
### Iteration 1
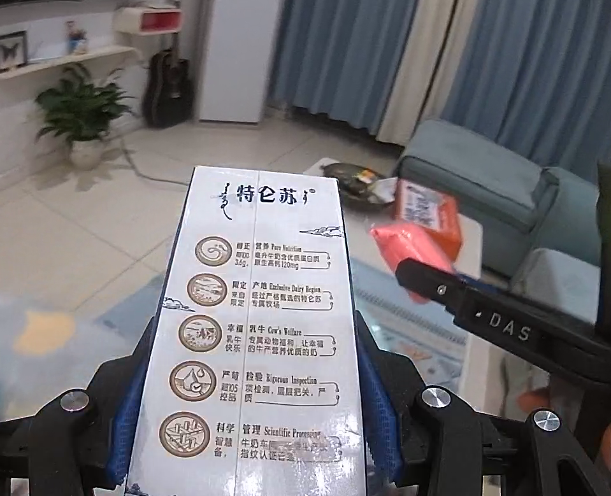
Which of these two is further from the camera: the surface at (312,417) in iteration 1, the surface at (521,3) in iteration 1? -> surface at (521,3) in iteration 1
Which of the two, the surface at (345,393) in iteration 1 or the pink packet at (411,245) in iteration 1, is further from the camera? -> pink packet at (411,245) in iteration 1

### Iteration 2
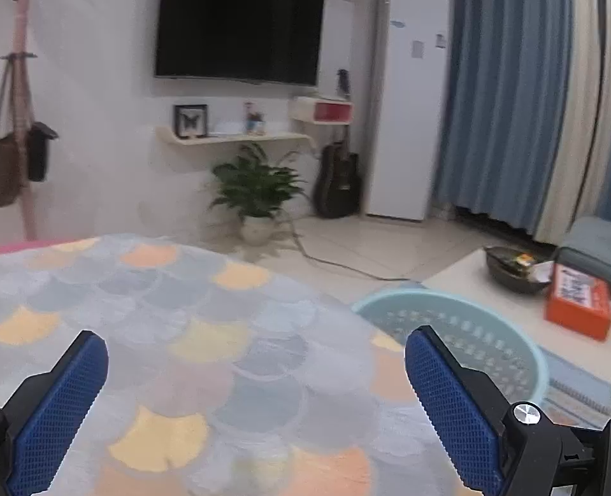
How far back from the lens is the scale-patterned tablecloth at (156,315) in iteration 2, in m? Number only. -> 0.29
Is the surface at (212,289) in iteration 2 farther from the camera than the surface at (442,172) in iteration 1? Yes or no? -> No
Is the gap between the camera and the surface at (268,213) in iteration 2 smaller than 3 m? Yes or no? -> Yes
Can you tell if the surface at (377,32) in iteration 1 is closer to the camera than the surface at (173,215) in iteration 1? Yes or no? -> No
